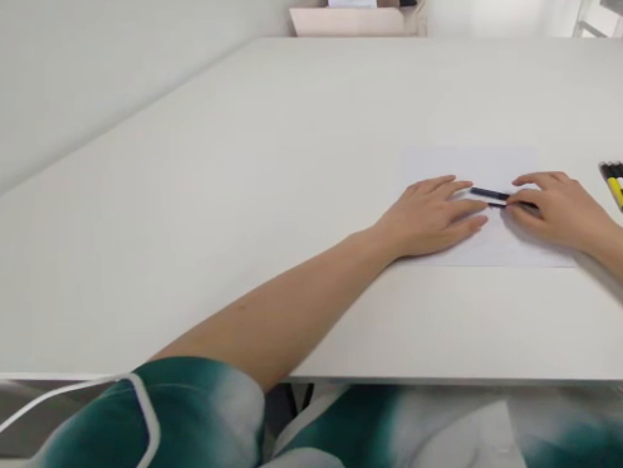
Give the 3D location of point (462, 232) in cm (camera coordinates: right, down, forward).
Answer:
(16.3, 0.1, 41.0)

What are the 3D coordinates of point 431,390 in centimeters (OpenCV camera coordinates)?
(11.5, 19.3, 38.8)

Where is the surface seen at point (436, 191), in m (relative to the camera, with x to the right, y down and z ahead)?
(0.139, -0.062, 0.423)

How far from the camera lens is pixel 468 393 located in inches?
14.76

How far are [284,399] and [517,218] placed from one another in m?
0.417

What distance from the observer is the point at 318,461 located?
33.0cm

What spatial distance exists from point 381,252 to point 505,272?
0.145 m

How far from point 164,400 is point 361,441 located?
16.9cm

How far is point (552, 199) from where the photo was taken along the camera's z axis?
360mm

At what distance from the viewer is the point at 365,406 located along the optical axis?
39.4cm

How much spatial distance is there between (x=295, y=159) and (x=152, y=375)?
425 millimetres

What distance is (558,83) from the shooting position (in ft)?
2.294

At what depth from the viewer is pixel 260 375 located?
332 millimetres

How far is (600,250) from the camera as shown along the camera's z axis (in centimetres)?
32.2

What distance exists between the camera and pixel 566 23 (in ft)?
6.318

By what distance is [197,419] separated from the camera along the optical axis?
0.295m
